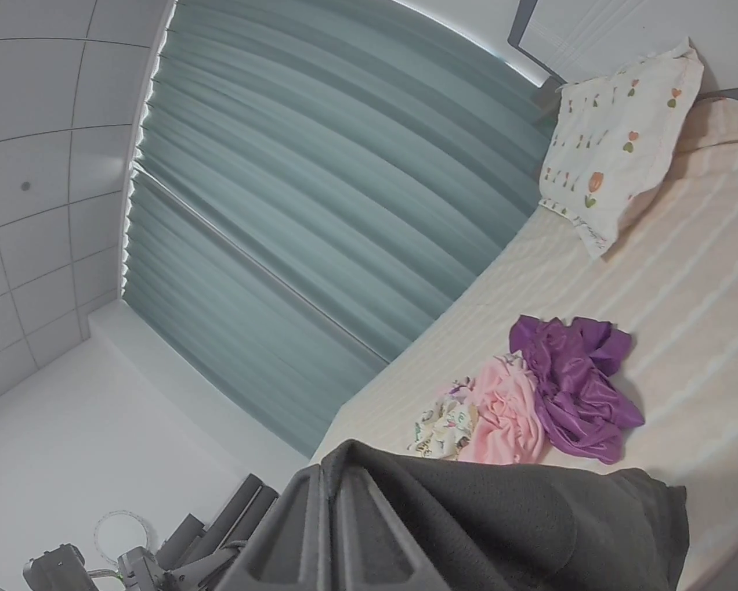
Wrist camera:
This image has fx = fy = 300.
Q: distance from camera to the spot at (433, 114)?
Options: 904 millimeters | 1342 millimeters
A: 1342 millimeters
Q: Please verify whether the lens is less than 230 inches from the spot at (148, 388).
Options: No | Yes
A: Yes
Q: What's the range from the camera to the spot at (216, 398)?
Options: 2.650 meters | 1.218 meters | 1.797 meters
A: 2.650 meters
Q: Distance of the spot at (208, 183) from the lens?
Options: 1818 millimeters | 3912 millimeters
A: 1818 millimeters
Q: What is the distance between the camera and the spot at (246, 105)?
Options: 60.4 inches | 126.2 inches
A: 60.4 inches
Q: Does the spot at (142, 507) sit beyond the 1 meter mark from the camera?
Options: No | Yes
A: Yes
